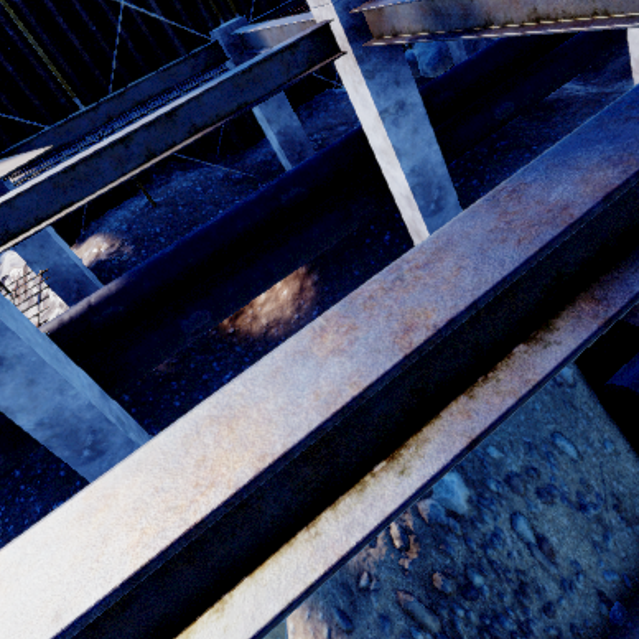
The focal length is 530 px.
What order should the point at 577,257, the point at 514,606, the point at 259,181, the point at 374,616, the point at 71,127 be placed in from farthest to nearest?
1. the point at 259,181
2. the point at 71,127
3. the point at 514,606
4. the point at 374,616
5. the point at 577,257

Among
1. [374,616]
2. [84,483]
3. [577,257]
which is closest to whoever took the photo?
[577,257]

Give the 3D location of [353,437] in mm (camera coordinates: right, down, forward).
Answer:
(93, 284, 1324)

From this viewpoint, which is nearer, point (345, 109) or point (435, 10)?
point (435, 10)

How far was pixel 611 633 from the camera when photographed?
3.69m

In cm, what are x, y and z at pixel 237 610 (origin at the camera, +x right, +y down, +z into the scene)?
(-17, 65, 129)

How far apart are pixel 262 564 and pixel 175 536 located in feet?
1.24

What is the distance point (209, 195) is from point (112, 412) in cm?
785

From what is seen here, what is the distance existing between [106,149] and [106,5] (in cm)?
945

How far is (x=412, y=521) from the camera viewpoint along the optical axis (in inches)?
127

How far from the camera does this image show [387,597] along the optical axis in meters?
3.11

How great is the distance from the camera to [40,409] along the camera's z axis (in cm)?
591

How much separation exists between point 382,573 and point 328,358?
7.80 feet

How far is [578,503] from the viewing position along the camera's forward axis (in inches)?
145

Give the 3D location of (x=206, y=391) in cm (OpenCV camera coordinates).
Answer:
(-187, 119, 966)

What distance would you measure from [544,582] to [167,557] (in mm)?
3356

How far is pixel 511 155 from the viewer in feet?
30.5

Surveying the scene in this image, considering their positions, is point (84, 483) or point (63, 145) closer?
point (84, 483)

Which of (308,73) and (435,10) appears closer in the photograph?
(435,10)

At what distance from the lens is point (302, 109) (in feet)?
48.9

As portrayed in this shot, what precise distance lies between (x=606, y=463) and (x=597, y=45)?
908cm

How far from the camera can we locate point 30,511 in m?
9.01

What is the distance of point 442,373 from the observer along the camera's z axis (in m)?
1.37
